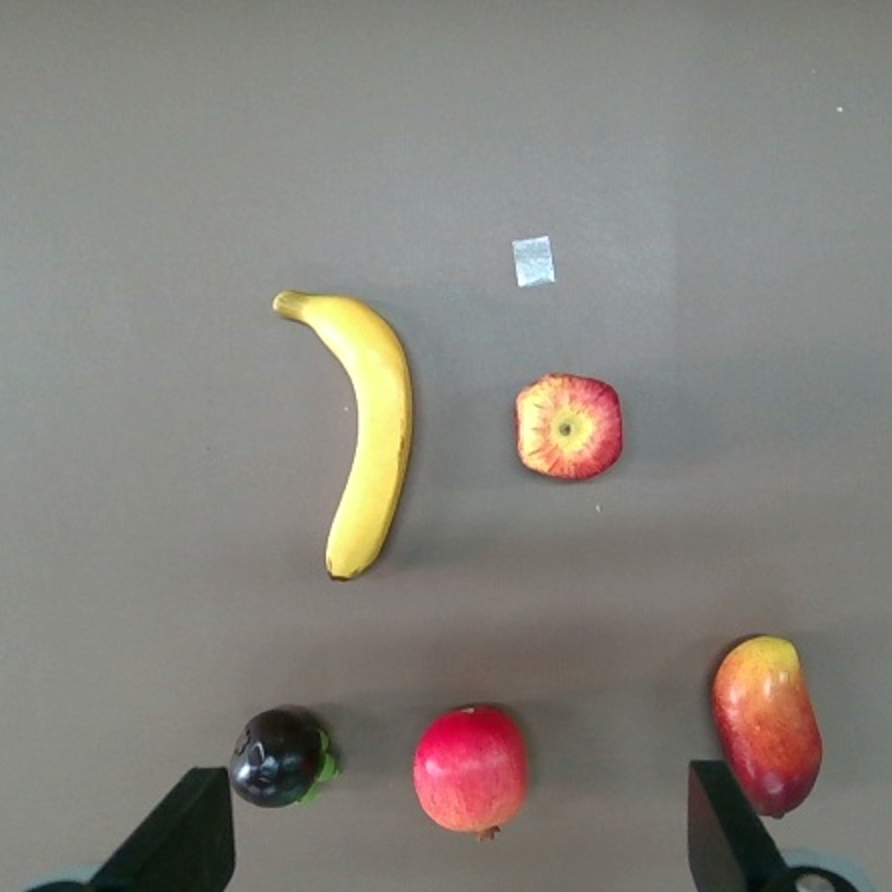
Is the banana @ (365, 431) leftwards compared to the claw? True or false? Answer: True
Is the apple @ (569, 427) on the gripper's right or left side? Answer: From what I can see, right.
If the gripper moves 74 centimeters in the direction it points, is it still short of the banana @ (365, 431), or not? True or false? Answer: False
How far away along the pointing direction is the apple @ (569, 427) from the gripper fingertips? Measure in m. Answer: 0.299 meters along the approach axis.
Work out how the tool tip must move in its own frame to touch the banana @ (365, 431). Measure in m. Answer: It's 0.084 meters to the left, 0.070 meters up and 0.332 meters forward in the gripper's frame.
